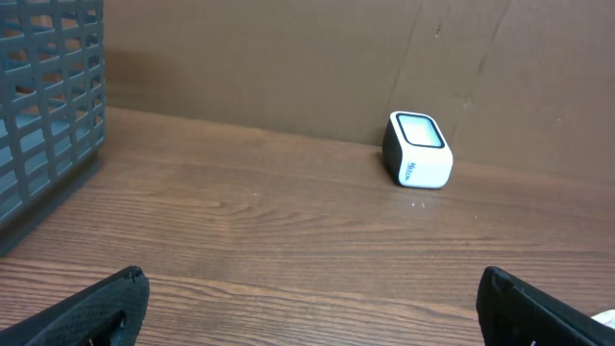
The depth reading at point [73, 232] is 317 mm.
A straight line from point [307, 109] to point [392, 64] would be 178 mm long.
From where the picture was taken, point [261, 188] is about 439 mm away.
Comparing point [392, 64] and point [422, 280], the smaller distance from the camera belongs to point [422, 280].
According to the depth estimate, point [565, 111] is 601 mm from the camera.
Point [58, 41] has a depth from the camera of 284 mm.
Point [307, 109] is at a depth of 614 mm.
